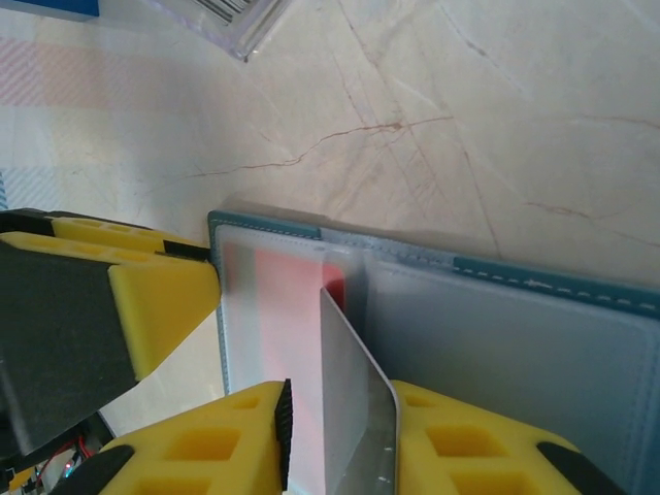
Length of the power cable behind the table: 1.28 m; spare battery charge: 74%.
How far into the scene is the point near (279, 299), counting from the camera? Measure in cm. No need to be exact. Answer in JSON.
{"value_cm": 14}
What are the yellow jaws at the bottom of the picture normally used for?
Gripping and holding objects
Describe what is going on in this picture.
Yellow gripper fingers hold a thin pale card over an open holder with clear plastic sleeves and teal stitched edges. The holder lies on a cream, marble-patterned surface with reddish veins. Another black and yellow gripper is at the left, and part of a clear plastic item is at the top.
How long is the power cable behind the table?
The power cable behind the table is 1.28 m long.
